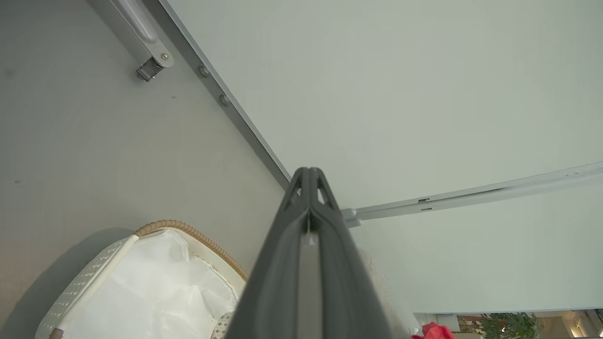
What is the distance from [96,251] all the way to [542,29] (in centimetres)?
90.5

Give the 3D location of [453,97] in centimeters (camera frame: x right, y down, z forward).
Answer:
(36.0, -15.4, 53.7)

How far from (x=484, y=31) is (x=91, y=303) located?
804mm

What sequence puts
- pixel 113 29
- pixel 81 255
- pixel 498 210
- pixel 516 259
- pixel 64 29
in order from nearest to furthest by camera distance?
pixel 81 255
pixel 64 29
pixel 113 29
pixel 498 210
pixel 516 259

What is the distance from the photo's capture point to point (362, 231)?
0.960 meters

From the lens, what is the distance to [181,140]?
56.4cm

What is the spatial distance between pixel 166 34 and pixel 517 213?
3.909 feet

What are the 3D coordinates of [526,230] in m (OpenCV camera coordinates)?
(0.786, 0.239, 0.766)

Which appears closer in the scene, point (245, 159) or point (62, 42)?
point (62, 42)

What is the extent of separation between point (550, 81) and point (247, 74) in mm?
696

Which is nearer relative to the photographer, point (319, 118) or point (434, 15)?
point (434, 15)

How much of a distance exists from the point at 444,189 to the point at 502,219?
251mm

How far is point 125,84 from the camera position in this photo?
47.7 cm

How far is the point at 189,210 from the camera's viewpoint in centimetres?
53.8

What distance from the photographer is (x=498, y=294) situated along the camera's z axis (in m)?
1.064

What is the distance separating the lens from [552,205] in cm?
67.1

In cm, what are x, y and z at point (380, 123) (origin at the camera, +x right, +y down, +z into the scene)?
(21.5, -10.6, 62.5)

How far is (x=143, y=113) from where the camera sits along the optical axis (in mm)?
498

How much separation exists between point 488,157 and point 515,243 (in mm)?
464

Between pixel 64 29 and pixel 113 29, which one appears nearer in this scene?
pixel 64 29

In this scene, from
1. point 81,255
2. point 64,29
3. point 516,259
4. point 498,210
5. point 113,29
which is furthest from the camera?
point 516,259

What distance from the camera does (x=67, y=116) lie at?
0.377 m

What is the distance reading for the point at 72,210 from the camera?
35.6 centimetres
